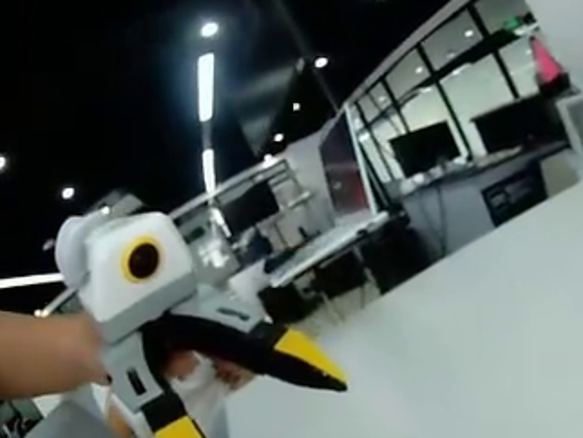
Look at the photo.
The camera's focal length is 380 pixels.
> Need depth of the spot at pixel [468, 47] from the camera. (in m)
Roughly 3.26 metres from the viewpoint.
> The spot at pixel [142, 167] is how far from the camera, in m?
Roughly 4.33 metres from the viewpoint.
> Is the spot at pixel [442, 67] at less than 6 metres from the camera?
Yes
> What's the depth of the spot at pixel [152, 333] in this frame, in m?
Approximately 0.23 metres.
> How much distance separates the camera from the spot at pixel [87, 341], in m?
About 0.24 metres from the camera.
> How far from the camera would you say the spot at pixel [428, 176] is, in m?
Maybe 2.57 metres.
